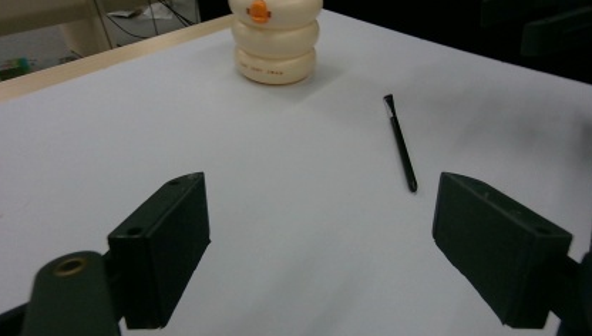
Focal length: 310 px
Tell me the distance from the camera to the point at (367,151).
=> 295 mm
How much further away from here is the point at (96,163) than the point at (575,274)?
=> 197 mm
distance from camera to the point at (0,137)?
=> 278 mm
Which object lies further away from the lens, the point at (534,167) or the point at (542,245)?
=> the point at (534,167)
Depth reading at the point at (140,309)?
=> 69 mm
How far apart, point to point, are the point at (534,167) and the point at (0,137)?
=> 497 mm
